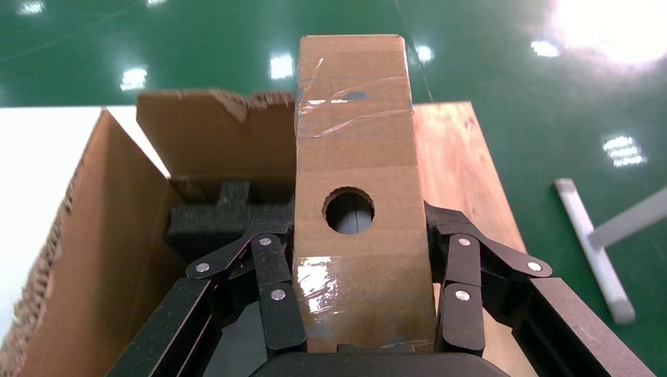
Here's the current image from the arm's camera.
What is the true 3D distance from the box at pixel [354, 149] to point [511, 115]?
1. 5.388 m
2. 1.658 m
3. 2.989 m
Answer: 2
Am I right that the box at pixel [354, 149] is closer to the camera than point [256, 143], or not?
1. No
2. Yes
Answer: 2
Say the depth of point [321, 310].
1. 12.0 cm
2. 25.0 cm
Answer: 1
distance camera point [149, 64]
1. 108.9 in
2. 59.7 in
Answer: 2
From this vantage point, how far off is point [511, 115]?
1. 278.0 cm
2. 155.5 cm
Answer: 2
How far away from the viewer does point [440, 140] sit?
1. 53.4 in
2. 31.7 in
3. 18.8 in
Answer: 1
